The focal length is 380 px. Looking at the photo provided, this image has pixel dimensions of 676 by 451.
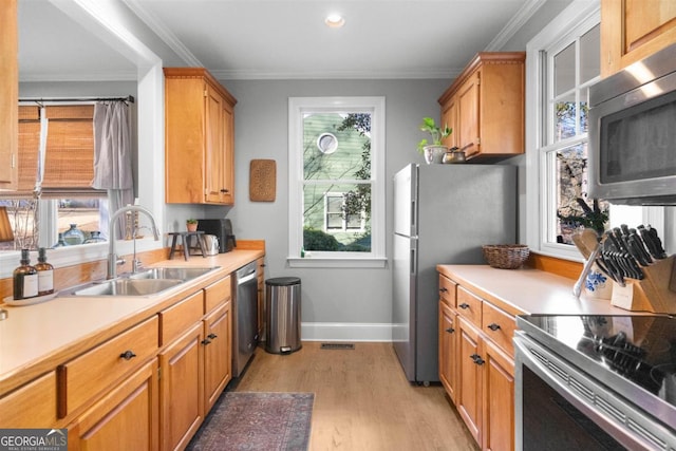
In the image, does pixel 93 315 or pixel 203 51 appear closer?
pixel 93 315

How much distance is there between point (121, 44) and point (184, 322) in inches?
71.5

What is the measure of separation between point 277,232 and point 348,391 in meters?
1.68

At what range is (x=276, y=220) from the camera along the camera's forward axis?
147 inches

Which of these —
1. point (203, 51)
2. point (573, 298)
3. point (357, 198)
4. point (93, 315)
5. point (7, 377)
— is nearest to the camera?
point (7, 377)

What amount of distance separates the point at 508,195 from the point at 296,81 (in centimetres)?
227

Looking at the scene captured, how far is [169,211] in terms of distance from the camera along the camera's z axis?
2990 mm

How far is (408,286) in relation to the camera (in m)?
2.78

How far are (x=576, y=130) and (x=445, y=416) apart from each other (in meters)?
1.86

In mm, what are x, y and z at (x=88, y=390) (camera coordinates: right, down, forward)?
(-739, 487, 1124)

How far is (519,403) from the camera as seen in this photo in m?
1.29

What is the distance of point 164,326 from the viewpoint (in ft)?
5.31

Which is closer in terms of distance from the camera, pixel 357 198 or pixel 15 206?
pixel 15 206

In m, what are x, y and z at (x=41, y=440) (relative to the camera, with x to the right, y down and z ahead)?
(-0.75, 0.54, 0.96)

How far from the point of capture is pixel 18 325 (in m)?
1.18

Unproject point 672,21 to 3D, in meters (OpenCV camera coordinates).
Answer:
(0.92, -0.56, 1.05)

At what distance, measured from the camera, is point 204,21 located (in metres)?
2.72

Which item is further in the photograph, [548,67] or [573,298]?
[548,67]

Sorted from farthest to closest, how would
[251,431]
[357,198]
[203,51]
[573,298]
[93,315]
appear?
1. [357,198]
2. [203,51]
3. [251,431]
4. [573,298]
5. [93,315]

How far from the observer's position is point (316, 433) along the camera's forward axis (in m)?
2.15

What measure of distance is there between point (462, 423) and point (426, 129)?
82.9 inches

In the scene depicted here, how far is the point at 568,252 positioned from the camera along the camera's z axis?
2.12m

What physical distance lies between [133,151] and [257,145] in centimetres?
115
